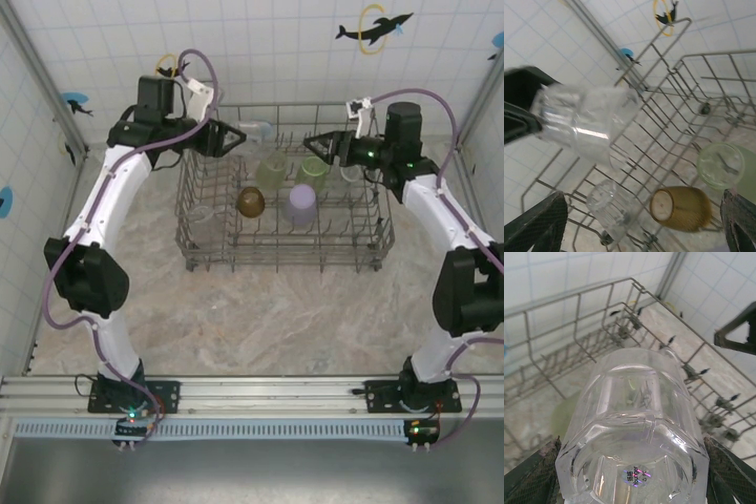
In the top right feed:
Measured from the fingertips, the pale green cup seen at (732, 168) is 18cm away.
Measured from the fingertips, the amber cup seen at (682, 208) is 23cm away.
